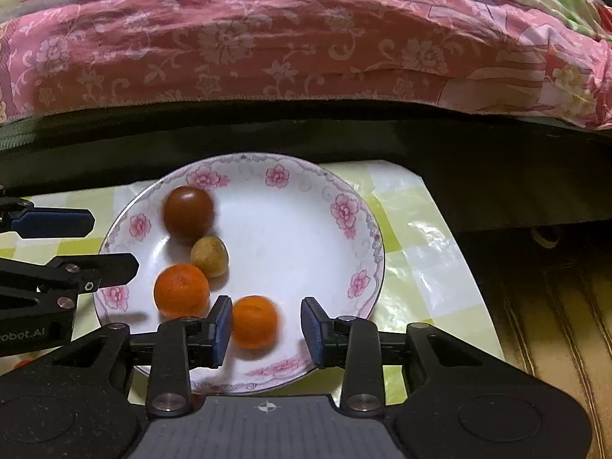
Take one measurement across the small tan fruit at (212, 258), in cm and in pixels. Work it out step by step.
Physical size ≈ 2.7 cm
Edges: (196, 242), (226, 272)
Apparent size = √((226 - 196)² + (272 - 242)²) = 42 px
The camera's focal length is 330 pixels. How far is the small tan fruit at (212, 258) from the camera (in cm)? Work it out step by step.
Depth = focal length · physical size / apparent size = 330 · 2.7 / 42 = 21.2 cm
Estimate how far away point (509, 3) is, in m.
0.217
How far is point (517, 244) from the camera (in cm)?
55.6
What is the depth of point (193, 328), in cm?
10.7
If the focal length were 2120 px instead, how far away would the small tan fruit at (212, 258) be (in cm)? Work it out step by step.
Depth = focal length · physical size / apparent size = 2120 · 2.7 / 42 = 136.3 cm
